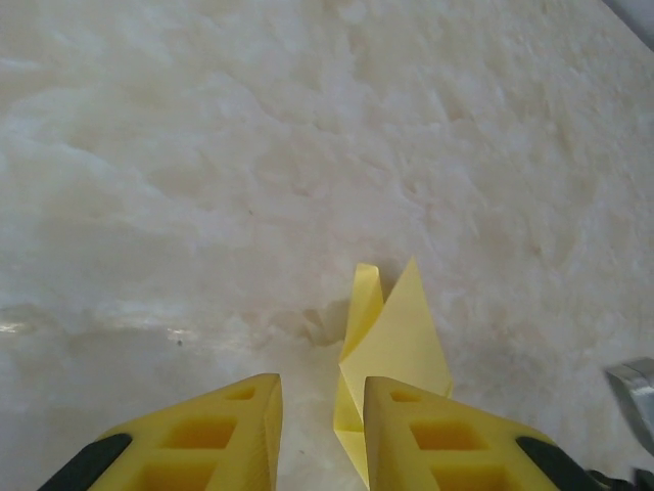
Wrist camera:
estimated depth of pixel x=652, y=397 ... 0.18 m.
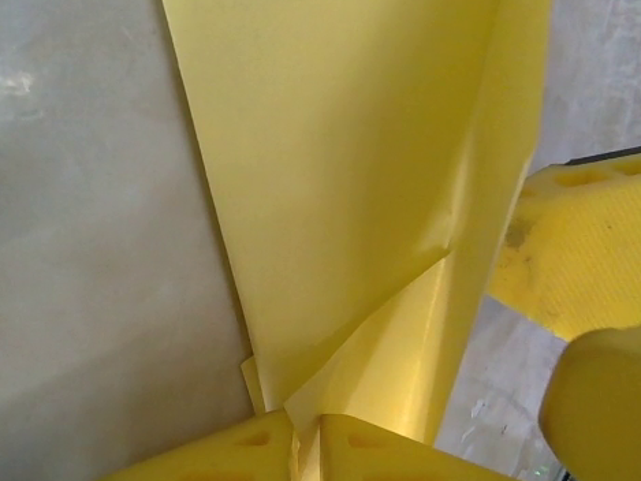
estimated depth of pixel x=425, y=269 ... 0.12 m.
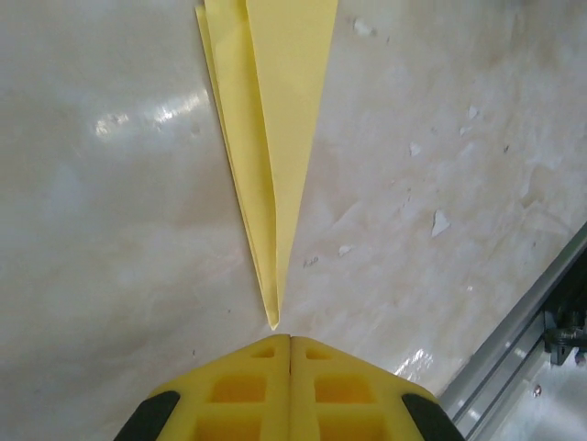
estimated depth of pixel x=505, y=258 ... 0.23 m.
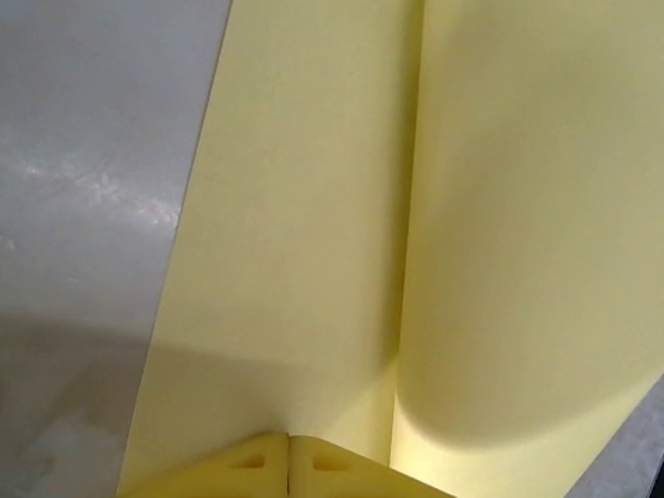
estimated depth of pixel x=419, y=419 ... 0.10 m.
